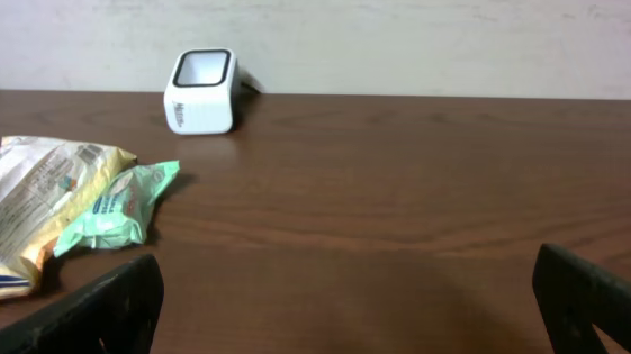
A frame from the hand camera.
Prompt: For alignment with the yellow snack bag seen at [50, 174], would you move the gripper left or right?
A. left
B. right
Response: A

Prompt: Left of the end effector or right of it, where's the green packet?
A. left
B. right
Response: A

Prompt: Forward gap along the gripper's axis between gripper tips and the green packet?
A. 17.7 centimetres
B. 8.7 centimetres
Response: A

Prompt: Say whether the arm needs to shift left or right to align with the white barcode scanner.
A. left
B. right
Response: A

